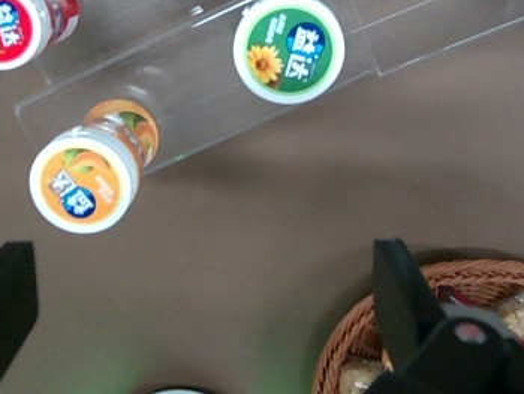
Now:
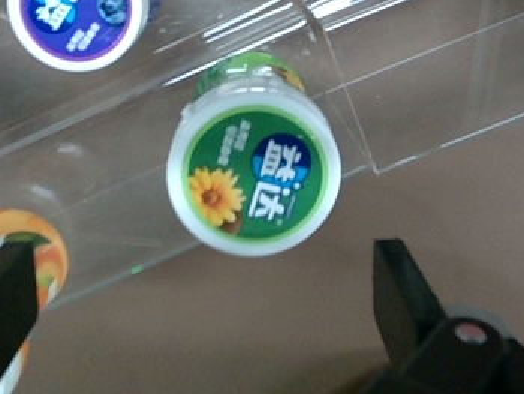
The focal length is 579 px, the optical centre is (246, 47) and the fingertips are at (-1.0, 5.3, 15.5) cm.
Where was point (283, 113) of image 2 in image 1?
[307, 10]
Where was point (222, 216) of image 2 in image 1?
[268, 77]
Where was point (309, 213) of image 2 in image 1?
[324, 74]
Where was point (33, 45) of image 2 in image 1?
out of view
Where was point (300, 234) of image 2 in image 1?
[318, 89]
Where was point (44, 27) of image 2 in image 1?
out of view
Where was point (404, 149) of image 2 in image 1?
[401, 57]
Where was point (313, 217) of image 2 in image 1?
[327, 77]
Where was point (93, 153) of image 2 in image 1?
[176, 60]
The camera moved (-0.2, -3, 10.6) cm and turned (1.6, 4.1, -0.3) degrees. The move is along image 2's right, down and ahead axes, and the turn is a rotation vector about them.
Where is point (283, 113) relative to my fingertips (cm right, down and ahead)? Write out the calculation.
Same point in image 1: (307, 10)
Lens distortion: small
Without the rotation = (307, 10) rotated by (-1.6, -4.1, 0.3) degrees = (265, 27)
Parallax in y = 27 − 113 = -86 px
Pixels from centre = 27 − 47 = -20 px
Depth = (focal length × move down − pixels from centre × move ahead) ÷ parallax = (579 × (-3) − (-20) × 10.6) ÷ (-86) = (-1737 − (-212)) ÷ (-86) = -1525 ÷ (-86) = 17.7 cm
Right of the camera = (x − centre x) × depth ÷ focal length = (283 − 246) × 17.7 ÷ 579 = 1.1 cm
Down from the camera = (y − centre y) × depth ÷ focal length = (113 − 47) × 17.7 ÷ 579 = 2.0 cm
From the fingertips = (right, down, depth) − fingertips = (1.1, 2.0, 17.7) − (-1.0, 5.3, 15.5) = (2.1, -3.3, 2.2) cm
Between the fingers? no
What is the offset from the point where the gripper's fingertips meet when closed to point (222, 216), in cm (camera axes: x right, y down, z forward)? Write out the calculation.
Same point in image 1: (268, 77)
Lens distortion: small
Without the rotation = (268, 77) rotated by (-1.6, -4.1, 0.3) degrees = (226, 93)
Parallax in y = 93 − 216 = -123 px
Pixels from centre = 93 − 47 = 46 px
Depth = (focal length × move down − pixels from centre × move ahead) ÷ parallax = (579 × (-3) − 46 × 10.6) ÷ (-123) = (-1737 − 487.6) ÷ (-123) = -2224.6 ÷ (-123) = 18.1 cm
Right of the camera = (x − centre x) × depth ÷ focal length = (222 − 246) × 18.1 ÷ 579 = -0.8 cm
Down from the camera = (y − centre y) × depth ÷ focal length = (216 − 47) × 18.1 ÷ 579 = 5.3 cm
From the fingertips = (right, down, depth) − fingertips = (-0.8, 5.3, 18.1) − (-1.0, 5.3, 15.5) = (0.2, 0.0, 2.6) cm
Between the fingers? no
